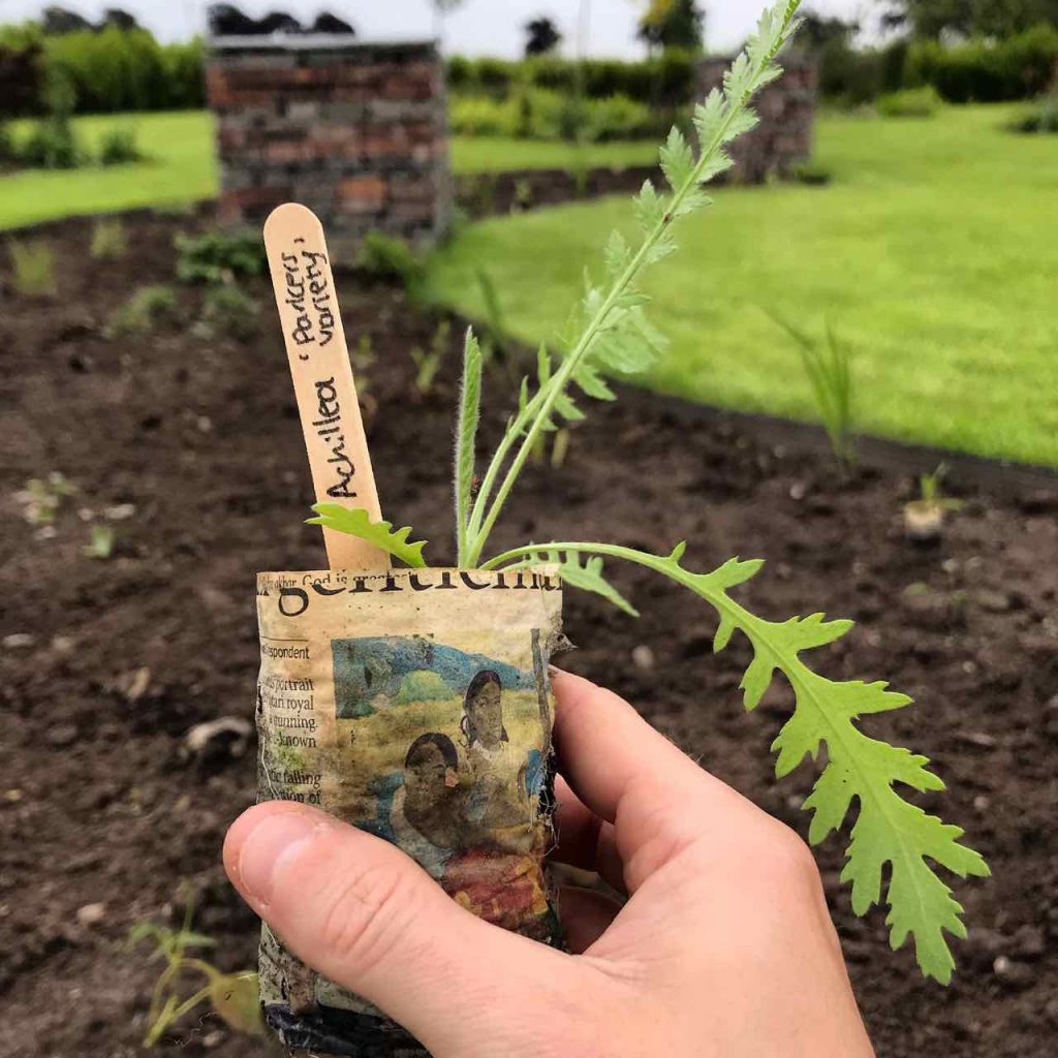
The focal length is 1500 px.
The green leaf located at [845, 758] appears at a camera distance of 40.4 cm.
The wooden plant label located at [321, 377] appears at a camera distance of 39.1 cm.
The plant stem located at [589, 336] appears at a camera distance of 43.5 cm.
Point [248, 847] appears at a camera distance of 38.5 cm.
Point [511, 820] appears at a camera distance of 40.7 cm.
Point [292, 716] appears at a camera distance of 39.8 cm.
